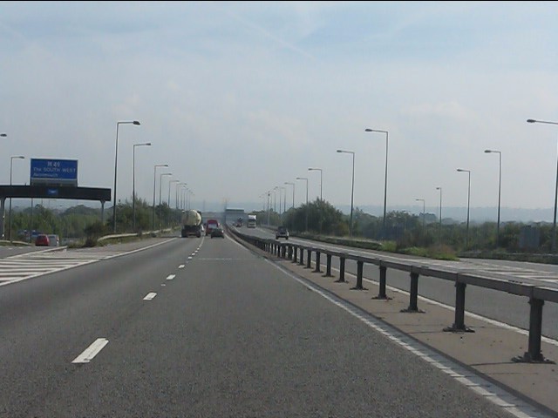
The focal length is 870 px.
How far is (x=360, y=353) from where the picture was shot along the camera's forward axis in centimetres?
1221

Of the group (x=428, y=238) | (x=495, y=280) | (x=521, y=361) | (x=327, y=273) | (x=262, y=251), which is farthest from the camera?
(x=428, y=238)

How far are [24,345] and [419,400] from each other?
618 centimetres

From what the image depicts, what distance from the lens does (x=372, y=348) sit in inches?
504

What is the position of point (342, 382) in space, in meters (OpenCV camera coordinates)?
(0.73, 2.00, 10.01)

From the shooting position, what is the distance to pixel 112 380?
991cm

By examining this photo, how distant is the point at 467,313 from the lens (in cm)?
1878

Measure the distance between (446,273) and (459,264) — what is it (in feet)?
96.3

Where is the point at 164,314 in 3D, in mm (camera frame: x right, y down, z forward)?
(-2234, 2064, 16984)

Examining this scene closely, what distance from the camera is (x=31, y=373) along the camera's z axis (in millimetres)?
10320

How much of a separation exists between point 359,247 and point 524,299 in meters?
54.3

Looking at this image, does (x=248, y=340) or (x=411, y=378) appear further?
(x=248, y=340)

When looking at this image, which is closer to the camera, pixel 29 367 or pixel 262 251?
pixel 29 367

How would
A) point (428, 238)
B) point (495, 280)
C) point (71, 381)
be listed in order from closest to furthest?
1. point (71, 381)
2. point (495, 280)
3. point (428, 238)

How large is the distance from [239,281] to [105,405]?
739 inches

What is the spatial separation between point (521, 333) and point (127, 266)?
22.7 meters

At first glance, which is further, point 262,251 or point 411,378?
point 262,251

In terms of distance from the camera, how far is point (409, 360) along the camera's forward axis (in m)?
11.8

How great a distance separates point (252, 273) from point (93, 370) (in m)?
22.1

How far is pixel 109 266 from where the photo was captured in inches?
1380

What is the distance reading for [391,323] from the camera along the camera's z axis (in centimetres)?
1612

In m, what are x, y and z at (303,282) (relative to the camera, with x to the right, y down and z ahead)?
(0.78, 2.32, 27.50)

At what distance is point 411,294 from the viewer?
18.4 metres
